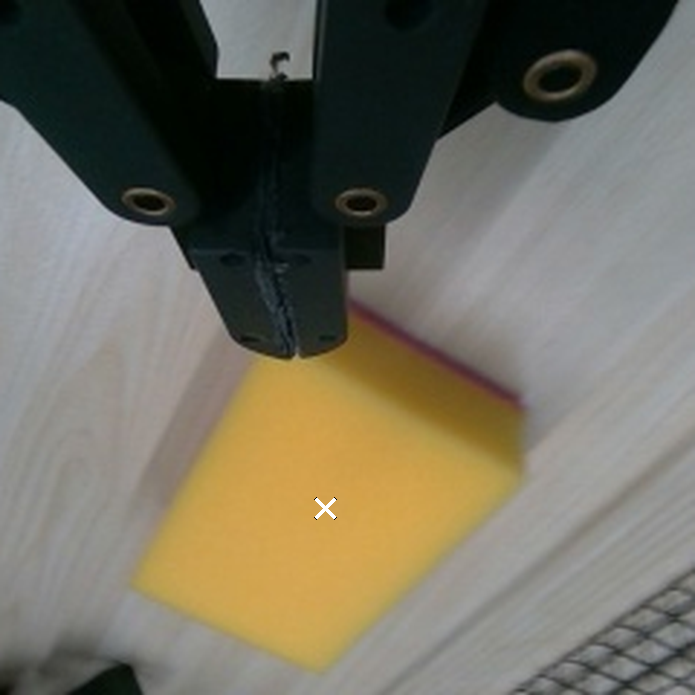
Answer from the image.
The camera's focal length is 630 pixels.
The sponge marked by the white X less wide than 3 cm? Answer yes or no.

No.

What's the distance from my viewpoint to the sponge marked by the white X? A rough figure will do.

Roughly 16 cm.

